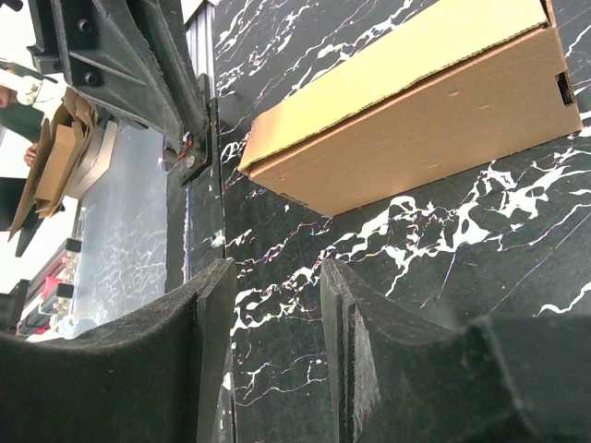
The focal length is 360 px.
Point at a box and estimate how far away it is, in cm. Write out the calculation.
Position in the image: (464, 88)
Opposite edges: (242, 158), (560, 47)
Size in the image = sqrt((560 - 242)^2 + (158 - 47)^2) = 337 px
Actual size: about 17.3 cm
Distance from the camera = focal length * actual size / size in the image = 360 * 17.3 / 337 = 18.5 cm
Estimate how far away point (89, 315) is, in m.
0.652
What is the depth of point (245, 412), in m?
0.314
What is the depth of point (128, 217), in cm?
65.1
